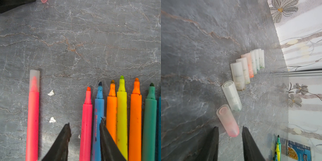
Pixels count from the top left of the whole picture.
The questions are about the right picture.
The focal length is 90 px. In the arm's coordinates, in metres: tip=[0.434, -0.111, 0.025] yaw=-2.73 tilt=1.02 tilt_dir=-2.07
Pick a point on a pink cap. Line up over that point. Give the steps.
Pink cap: at (228, 120)
Spot straight below the gripper: (218, 127)
Offset right in the image ≈ 0.006 m
Offset up in the image ≈ 0.007 m
Image right, in the arm's axes = (cos(yaw), sin(yaw)) = (cos(-2.73), sin(-2.73)) = (-0.916, -0.400)
Image up, in the arm's axes = (-sin(yaw), cos(yaw)) = (0.400, -0.916)
Move = offset right × image right + offset up × image up = 0.006 × (-0.916, -0.400) + 0.007 × (0.400, -0.916) = (-0.003, -0.009) m
Target = tip + move = (0.434, -0.111) + (-0.003, -0.009) = (0.431, -0.120) m
Distance to move = √((-0.003)² + (-0.009)²) = 0.009 m
Lined up before the move (within 0.02 m)? 0.009 < 0.02, so yes
